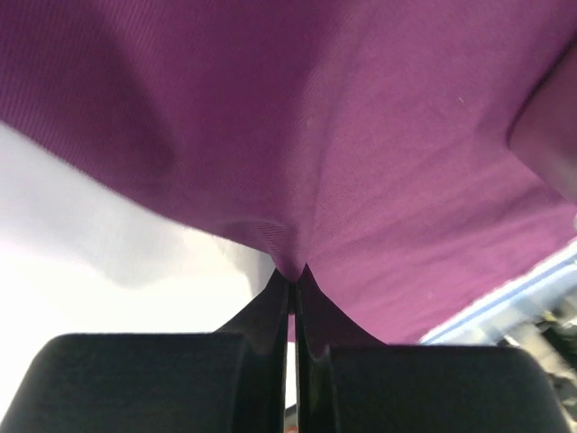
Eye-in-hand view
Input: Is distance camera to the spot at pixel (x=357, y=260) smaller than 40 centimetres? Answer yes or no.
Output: yes
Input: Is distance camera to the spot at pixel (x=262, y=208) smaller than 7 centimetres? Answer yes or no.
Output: no
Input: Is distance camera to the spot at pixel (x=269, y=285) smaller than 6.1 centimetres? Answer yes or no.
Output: no
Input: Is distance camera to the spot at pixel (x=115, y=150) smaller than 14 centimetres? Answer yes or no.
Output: yes
